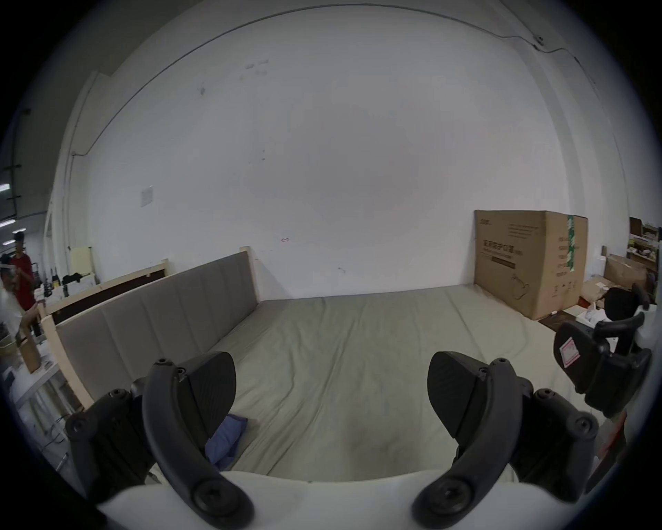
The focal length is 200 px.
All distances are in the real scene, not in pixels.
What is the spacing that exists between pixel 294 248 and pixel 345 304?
46.0cm

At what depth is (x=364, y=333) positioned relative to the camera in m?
0.766

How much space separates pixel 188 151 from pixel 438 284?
2.093 metres

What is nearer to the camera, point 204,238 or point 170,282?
point 170,282

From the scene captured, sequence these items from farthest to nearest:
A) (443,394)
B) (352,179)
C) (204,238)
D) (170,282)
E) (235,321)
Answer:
1. (204,238)
2. (352,179)
3. (235,321)
4. (170,282)
5. (443,394)

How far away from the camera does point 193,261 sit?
1.288m

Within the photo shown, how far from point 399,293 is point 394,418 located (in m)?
0.855

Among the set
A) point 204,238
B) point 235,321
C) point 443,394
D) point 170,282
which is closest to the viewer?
point 443,394

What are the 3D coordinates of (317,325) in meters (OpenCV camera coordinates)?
(-0.064, 0.274, 0.874)

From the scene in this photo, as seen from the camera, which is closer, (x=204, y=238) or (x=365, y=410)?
(x=365, y=410)

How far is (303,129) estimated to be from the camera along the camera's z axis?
1023mm

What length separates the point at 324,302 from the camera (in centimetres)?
113.2

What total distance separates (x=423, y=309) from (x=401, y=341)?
0.958 feet

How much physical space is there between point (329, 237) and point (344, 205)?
8.30 inches

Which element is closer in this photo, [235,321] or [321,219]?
[235,321]

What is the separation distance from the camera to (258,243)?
3.972 feet

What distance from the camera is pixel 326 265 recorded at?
1.201 meters

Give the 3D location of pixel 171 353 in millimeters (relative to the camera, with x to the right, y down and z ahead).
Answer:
(-566, 309, 500)

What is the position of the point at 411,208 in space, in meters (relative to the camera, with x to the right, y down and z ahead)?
(0.477, -0.340, 1.077)

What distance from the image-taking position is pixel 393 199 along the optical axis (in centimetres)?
107.7

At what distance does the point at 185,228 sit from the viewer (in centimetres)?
123.7

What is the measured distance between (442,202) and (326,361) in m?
1.091

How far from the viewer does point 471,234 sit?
1.067 m
